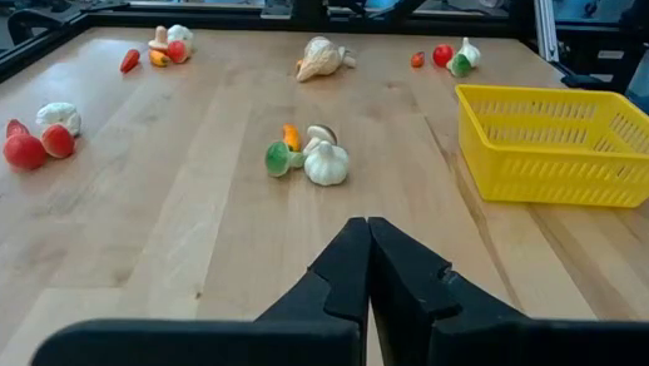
the spot at pixel (73,242) camera distance (inches): 10.9
the spot at pixel (343,99) camera range (inches): 18.5
extra depth of the spot at pixel (609,275) over the spot at pixel (53,317) (inches): 1.4
